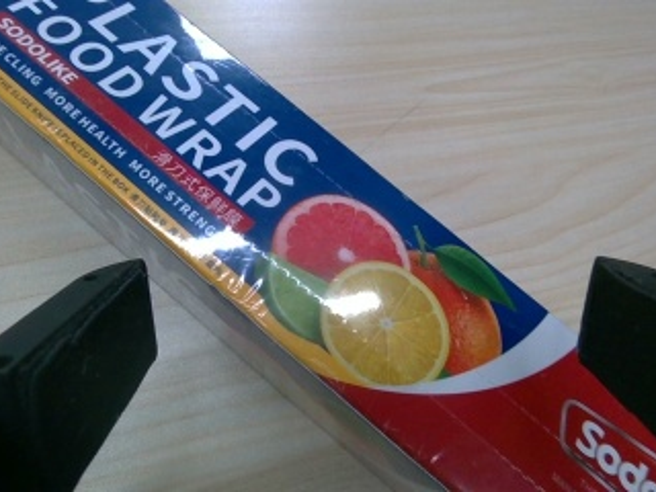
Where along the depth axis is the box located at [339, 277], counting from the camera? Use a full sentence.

The depth of the box located at [339, 277] is 104 millimeters.

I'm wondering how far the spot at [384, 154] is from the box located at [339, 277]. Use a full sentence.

A string stretched from the box located at [339, 277] to the spot at [384, 154] would measure 97 millimeters.

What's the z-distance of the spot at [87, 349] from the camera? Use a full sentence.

Along the camera's viewing axis, the spot at [87, 349] is 67 millimeters out.

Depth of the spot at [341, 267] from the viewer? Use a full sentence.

The estimated depth of the spot at [341, 267] from the camera is 106 millimeters.

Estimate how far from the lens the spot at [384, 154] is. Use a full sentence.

Looking through the camera, the spot at [384, 154] is about 187 millimeters away.

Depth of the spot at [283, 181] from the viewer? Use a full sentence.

The picture puts the spot at [283, 181] at a depth of 110 millimeters.

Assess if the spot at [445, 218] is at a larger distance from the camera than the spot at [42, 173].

Yes.

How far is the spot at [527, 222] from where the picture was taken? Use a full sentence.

The z-distance from the camera to the spot at [527, 222] is 192 millimeters.

